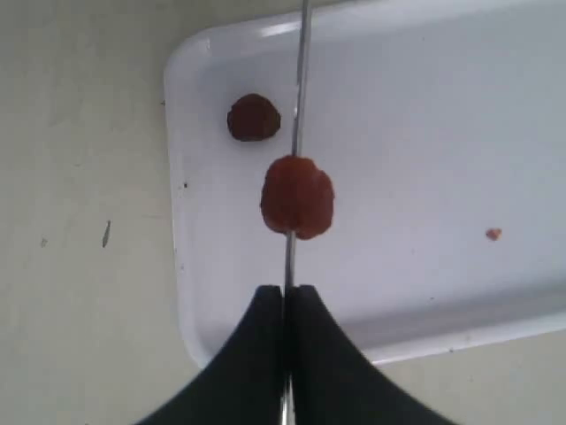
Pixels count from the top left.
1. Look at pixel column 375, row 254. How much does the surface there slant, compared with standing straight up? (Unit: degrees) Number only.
90
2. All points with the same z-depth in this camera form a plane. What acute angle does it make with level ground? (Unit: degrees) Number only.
23
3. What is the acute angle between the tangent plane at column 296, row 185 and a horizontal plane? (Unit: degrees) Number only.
25
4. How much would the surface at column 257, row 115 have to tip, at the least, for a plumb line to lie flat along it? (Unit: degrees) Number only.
73
